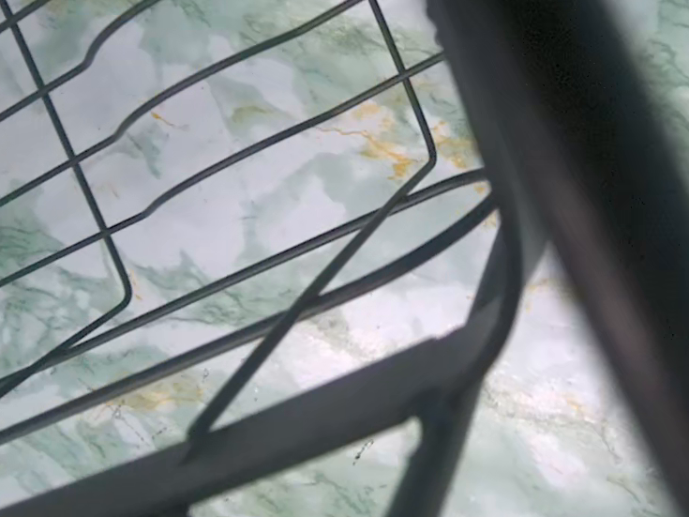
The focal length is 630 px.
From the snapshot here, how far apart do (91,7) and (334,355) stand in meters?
0.159

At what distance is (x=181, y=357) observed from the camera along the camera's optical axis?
0.979 feet

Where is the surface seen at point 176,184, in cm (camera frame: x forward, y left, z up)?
(27.1, 6.3, 3.0)

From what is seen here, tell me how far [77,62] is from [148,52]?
3.4 cm

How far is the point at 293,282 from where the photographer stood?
10.34 inches

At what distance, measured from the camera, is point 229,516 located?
32.0 centimetres

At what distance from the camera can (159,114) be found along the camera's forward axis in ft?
0.863

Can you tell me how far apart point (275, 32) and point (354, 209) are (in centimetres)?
6.7

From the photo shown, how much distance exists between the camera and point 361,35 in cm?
21.6

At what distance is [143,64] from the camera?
258 mm

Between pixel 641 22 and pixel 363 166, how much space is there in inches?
4.25

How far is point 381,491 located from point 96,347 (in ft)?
0.462

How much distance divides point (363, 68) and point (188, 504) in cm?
15.3

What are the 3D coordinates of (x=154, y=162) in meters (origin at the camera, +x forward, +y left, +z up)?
(0.272, 0.072, 0.038)

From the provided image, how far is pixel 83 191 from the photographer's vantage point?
11.50 inches

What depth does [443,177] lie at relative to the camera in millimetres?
221

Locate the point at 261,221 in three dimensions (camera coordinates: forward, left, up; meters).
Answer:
(0.260, 0.029, 0.015)

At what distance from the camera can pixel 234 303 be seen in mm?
278
